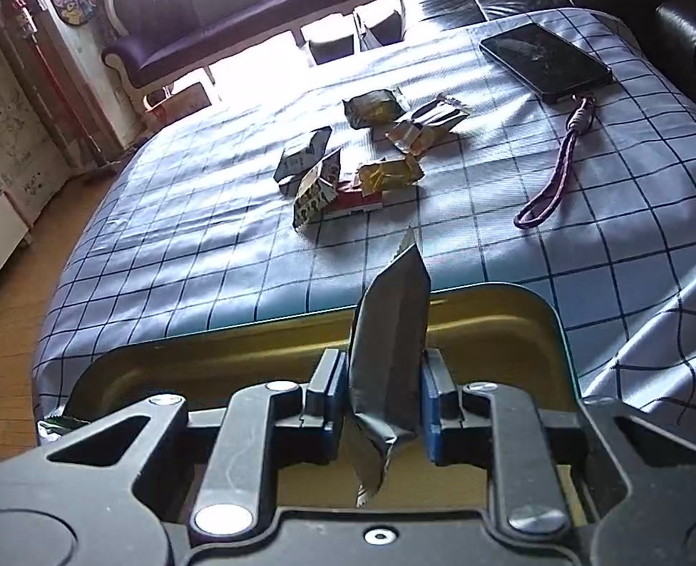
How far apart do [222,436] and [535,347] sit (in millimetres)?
223

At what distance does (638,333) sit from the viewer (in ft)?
0.876

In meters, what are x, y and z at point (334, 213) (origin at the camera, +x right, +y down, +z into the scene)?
(-0.011, -0.056, 0.430)

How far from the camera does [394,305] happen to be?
0.136 m

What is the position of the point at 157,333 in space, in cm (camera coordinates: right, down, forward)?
(-15.2, 4.2, 40.7)

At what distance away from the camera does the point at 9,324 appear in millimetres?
1842

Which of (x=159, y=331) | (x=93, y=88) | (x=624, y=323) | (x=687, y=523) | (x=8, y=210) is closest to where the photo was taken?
(x=687, y=523)

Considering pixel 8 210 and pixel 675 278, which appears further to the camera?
pixel 8 210

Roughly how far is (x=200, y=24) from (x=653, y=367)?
3093mm

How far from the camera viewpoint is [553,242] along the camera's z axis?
329 mm

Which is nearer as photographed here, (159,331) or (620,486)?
(620,486)

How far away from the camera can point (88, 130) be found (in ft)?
8.490

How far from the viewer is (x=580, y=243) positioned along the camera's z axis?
0.320m

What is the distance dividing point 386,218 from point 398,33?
5.669 ft

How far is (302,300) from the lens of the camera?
0.374 metres

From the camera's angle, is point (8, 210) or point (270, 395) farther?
point (8, 210)

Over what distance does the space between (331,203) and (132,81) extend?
2.682 metres

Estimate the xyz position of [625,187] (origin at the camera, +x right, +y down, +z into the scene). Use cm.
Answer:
(19.6, -6.5, 33.8)

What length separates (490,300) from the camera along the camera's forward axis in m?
0.282

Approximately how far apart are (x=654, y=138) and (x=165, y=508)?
41.6cm

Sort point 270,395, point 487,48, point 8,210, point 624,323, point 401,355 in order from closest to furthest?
point 270,395, point 401,355, point 624,323, point 487,48, point 8,210

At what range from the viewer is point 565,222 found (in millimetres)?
337

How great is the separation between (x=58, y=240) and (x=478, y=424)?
254.3 cm
